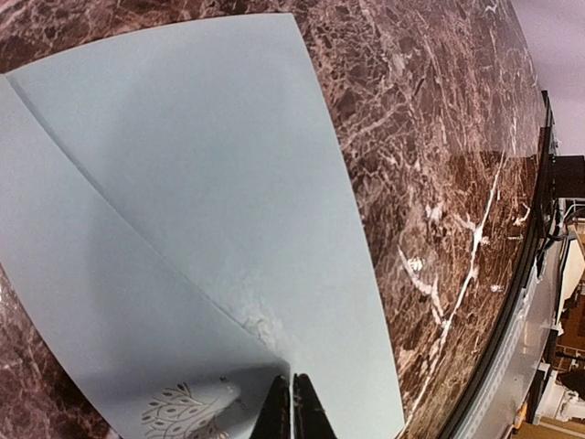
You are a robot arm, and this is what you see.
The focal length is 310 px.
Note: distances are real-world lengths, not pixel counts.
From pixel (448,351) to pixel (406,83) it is 17.0 cm.
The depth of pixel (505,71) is 24.4 cm.
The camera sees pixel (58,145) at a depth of 6.2 cm.
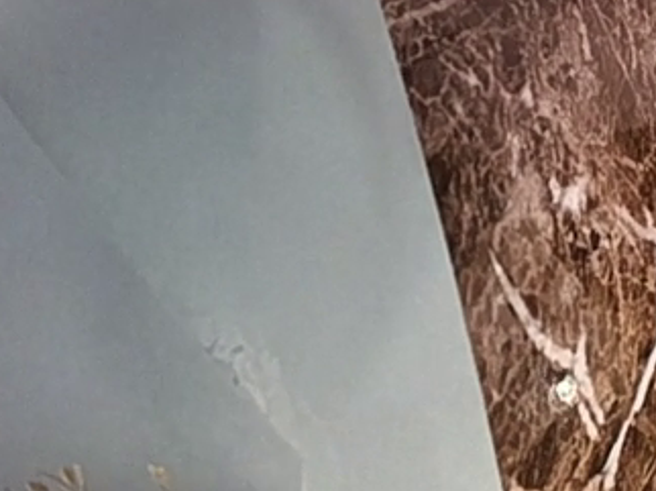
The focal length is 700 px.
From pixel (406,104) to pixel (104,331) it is 7.4 cm.
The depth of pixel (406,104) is 13.7 cm.
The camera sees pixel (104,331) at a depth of 9.7 cm.
